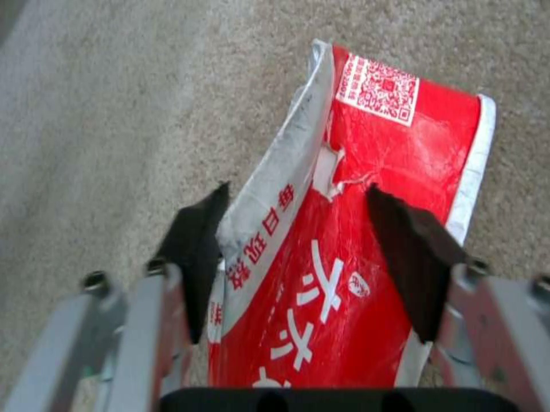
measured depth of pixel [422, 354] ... 4.3 inches
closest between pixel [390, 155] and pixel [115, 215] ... Pixel [390, 155]
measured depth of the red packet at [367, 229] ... 5.1 inches
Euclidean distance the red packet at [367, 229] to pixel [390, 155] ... 1.1 inches
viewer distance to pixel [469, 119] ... 4.9 inches
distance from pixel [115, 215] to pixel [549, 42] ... 10.0 inches
